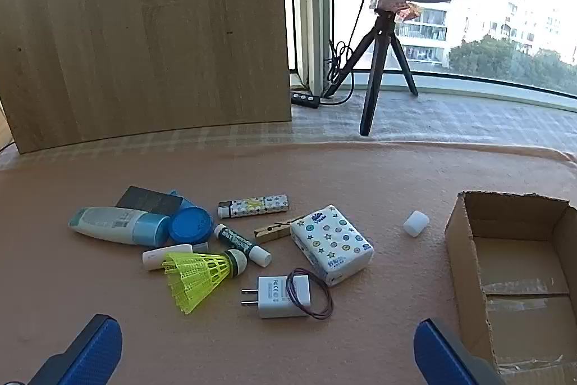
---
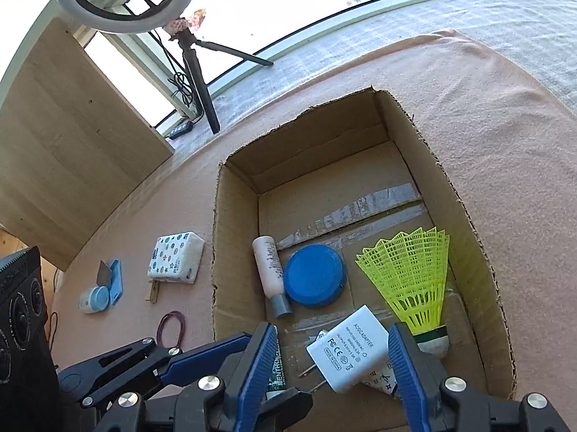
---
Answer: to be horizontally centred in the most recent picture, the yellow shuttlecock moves left.
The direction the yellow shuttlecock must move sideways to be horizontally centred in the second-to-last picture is right.
